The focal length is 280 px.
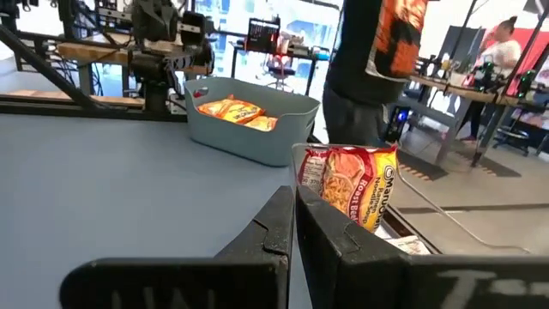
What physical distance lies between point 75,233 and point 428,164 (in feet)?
10.87

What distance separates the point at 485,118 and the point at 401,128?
0.94 m

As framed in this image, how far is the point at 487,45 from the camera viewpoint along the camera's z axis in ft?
9.82

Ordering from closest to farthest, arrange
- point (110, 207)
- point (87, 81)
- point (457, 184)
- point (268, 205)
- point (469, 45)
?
point (268, 205) < point (110, 207) < point (87, 81) < point (457, 184) < point (469, 45)

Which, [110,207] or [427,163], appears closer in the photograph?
[110,207]

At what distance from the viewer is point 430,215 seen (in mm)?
2073

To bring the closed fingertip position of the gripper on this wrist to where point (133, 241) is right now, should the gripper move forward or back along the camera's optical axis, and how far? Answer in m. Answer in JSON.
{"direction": "forward", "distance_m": 0.231}

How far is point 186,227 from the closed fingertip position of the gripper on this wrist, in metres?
0.31

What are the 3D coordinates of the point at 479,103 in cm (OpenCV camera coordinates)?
(231.4, -55.2, 308.8)

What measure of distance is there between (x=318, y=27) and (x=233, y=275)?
14.645 feet

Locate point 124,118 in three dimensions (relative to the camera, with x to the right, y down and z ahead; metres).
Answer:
(-0.368, -0.085, 0.692)

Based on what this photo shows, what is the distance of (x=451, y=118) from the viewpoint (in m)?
2.94

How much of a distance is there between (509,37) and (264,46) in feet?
8.96

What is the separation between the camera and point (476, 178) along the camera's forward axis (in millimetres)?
2861

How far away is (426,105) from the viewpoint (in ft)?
11.24

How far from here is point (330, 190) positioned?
350 mm

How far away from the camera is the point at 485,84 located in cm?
294.7

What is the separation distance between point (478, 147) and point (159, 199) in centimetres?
381.7

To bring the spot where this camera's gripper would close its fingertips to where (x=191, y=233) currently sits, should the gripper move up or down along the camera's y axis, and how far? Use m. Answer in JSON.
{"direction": "down", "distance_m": 0.088}

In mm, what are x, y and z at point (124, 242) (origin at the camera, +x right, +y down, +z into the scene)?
(-180, 109, 337)

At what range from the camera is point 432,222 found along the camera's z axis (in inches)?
78.49

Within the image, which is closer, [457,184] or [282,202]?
[282,202]

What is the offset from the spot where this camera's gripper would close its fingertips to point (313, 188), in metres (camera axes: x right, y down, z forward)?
(0.042, 0.028, 0.255)

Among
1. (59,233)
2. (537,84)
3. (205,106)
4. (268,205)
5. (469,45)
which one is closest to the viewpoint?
(268,205)

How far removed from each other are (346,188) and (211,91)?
450 millimetres

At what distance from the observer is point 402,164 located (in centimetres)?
292.5

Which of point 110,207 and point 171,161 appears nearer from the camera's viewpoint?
point 110,207
